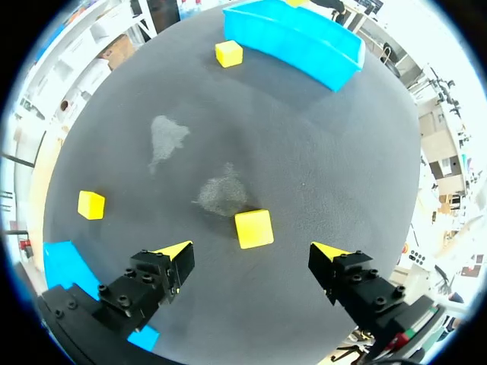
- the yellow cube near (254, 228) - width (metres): 0.03
